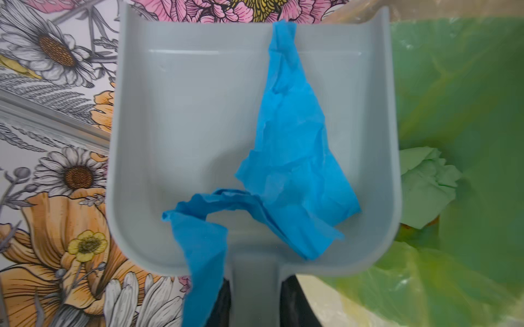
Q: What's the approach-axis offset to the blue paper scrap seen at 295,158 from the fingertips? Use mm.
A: About 23 millimetres along the axis.
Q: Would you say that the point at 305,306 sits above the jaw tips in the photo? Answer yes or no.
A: No.
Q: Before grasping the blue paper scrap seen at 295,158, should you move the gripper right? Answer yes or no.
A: yes
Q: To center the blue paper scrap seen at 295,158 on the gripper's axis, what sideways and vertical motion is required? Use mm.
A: You'd move 21 millimetres to the right and 45 millimetres up.
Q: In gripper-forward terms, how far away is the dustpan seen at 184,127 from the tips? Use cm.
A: 3.7 centimetres ahead.
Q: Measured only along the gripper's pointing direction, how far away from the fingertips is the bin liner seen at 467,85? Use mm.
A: Approximately 98 millimetres.
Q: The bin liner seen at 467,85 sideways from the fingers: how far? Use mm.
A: It's 178 millimetres to the right.
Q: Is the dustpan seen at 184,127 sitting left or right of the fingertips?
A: The dustpan seen at 184,127? left.
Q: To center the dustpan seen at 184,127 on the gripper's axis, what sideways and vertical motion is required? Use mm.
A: The alignment correction needed for the dustpan seen at 184,127 in the tool frame is 38 millimetres to the left and 56 millimetres up.
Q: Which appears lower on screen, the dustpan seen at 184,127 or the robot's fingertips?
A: In the picture, the robot's fingertips appear lower than the dustpan seen at 184,127.
